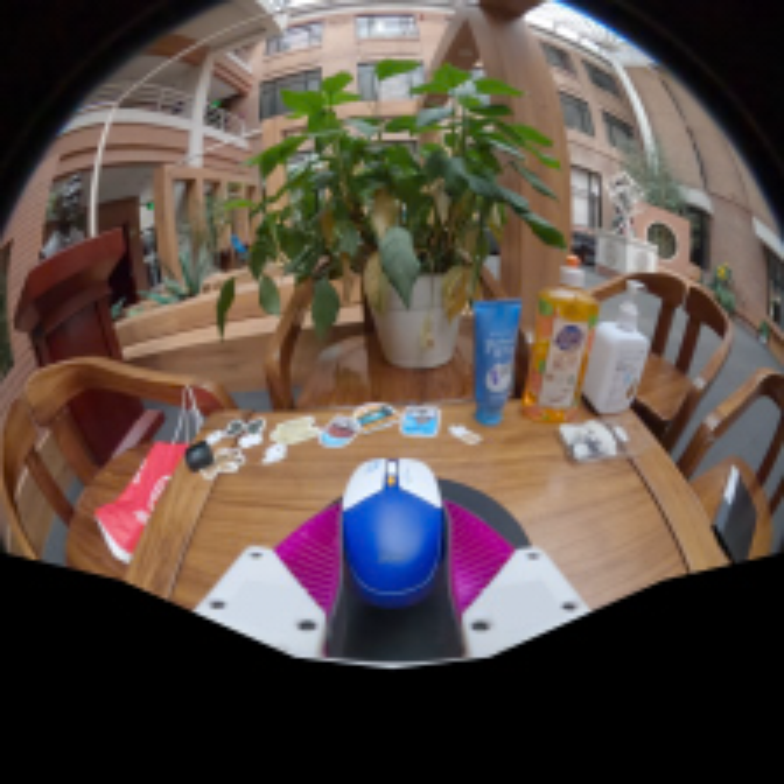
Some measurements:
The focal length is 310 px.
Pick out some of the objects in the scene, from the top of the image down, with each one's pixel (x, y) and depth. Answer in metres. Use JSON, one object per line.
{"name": "orange liquid soap bottle", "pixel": [565, 313], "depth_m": 0.299}
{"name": "blue tube", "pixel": [495, 337], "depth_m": 0.329}
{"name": "white pump bottle", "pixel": [617, 362], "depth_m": 0.328}
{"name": "wooden chair", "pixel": [351, 372], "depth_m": 0.860}
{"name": "sticker", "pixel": [376, 414], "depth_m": 0.418}
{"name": "sticker", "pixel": [418, 421], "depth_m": 0.403}
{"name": "sticker", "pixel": [306, 428], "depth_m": 0.398}
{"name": "sticker", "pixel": [337, 432], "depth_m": 0.389}
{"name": "sticker", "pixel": [467, 435], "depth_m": 0.372}
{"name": "clear plastic packet", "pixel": [593, 439], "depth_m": 0.323}
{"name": "sticker", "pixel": [274, 453], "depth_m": 0.359}
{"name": "sticker", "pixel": [229, 460], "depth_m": 0.345}

